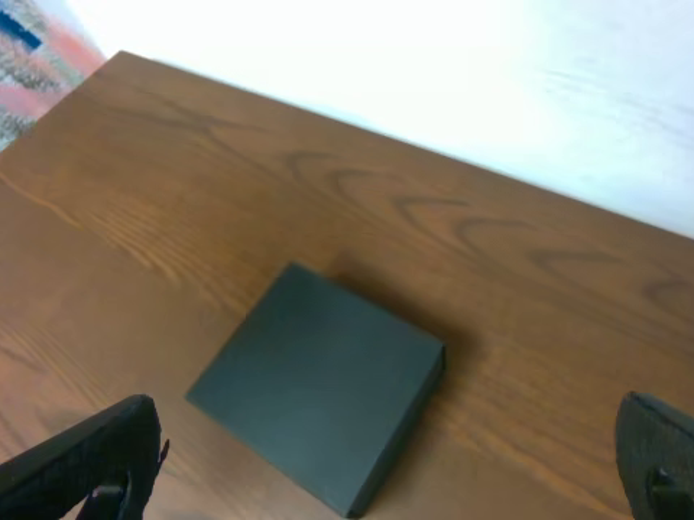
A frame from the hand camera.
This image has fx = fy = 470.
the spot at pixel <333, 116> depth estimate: 784 millimetres
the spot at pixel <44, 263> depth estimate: 732 millimetres
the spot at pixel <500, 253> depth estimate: 591 millimetres
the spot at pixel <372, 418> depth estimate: 439 millimetres
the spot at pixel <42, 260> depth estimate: 735 millimetres
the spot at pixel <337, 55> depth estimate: 680 millimetres
